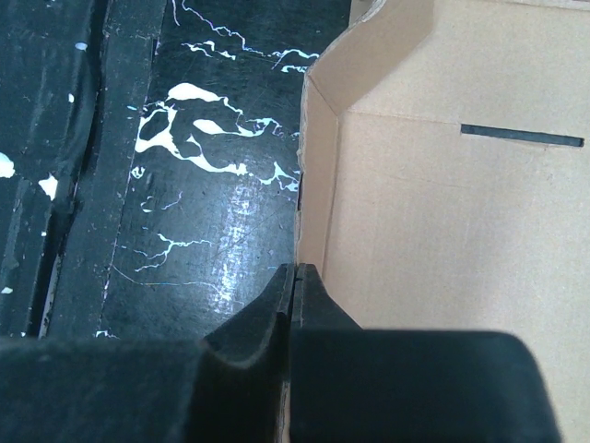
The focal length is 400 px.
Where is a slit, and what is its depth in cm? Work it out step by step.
Position in the image: (536, 137)
Edge pixels: (460, 128), (583, 143)
Size in the image = √((583 − 460)² + (143 − 128)²) = 124 px
True size ≈ 6.0 cm
Distance = focal length × true size ÷ size in the image = 400 × 6.0 ÷ 124 = 19.4 cm
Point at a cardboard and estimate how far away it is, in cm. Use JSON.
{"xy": [472, 231], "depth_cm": 19.4}
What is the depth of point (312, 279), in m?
0.12
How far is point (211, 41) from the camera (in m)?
0.20
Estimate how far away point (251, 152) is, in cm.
20.0
